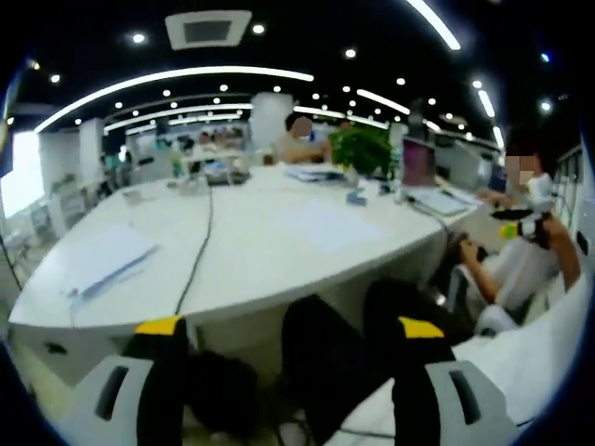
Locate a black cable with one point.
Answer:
(200, 252)

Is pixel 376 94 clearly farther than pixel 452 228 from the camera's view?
Yes

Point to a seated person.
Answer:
(521, 260)

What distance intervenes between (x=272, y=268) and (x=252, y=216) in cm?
23.1

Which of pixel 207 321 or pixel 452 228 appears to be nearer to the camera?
pixel 207 321

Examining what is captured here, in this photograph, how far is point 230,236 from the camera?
1.322 ft

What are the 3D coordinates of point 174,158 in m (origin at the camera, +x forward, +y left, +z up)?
(0.951, 0.732, 0.424)

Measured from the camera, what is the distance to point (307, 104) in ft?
16.535

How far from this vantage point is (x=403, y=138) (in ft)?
2.321

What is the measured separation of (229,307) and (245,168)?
0.893 meters

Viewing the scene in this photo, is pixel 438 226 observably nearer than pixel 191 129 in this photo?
Yes

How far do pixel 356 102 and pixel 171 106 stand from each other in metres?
5.416

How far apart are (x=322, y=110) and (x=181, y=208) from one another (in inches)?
230.26

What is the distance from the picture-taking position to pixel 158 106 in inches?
143.76

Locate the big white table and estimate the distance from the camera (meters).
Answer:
(251, 279), 0.284 meters

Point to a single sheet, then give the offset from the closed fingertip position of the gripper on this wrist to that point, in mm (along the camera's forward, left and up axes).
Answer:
(325, 225), offset (348, -71, 61)

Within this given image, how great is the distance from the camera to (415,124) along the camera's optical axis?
173.2 centimetres

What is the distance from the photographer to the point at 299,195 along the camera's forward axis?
27.74 inches

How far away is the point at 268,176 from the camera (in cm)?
105.3

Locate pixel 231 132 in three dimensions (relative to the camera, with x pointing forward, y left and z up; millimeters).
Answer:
(4648, 1767, 2623)

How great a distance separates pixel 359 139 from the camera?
77.4 centimetres
